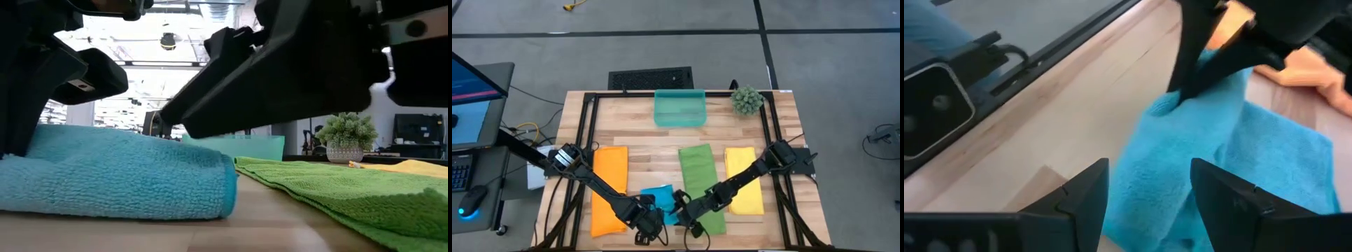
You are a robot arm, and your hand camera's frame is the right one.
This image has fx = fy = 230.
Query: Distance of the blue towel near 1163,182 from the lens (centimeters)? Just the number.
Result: 12.7
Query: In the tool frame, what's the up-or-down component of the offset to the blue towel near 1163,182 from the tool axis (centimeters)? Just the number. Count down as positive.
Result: 1.8
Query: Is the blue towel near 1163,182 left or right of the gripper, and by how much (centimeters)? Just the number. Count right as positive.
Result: 0.8
